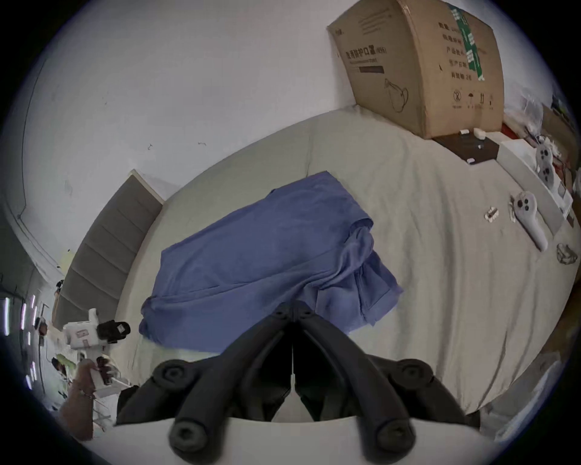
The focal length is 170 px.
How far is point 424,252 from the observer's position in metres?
0.211

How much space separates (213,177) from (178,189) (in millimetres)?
440

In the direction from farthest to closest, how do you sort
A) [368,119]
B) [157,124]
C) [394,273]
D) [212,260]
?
[157,124] → [368,119] → [212,260] → [394,273]

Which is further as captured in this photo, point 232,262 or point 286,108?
point 286,108

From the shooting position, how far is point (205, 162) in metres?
0.950

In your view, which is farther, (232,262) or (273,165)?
(273,165)

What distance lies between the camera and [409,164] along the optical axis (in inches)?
13.03

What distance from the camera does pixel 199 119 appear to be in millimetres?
743

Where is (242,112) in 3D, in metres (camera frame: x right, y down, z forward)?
(-0.262, -0.657, 0.769)

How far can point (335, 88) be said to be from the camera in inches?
27.80

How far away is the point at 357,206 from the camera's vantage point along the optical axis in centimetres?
30.4

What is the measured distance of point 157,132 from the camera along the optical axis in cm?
72.2

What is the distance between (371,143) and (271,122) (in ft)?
2.065

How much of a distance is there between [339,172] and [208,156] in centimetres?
87.8

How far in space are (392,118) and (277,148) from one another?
1.617 ft

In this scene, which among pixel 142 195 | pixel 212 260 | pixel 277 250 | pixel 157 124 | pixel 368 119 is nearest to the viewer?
pixel 277 250

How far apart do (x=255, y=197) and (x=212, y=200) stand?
0.263 meters

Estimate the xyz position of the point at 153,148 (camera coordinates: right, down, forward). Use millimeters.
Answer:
(-883, -546, 786)

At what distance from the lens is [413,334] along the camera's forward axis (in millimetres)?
156

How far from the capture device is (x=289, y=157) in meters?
0.589

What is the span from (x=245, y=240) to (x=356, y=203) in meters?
0.246

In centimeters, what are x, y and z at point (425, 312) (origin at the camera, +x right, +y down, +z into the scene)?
(17.8, 10.6, 16.4)

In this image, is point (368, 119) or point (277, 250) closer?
point (277, 250)
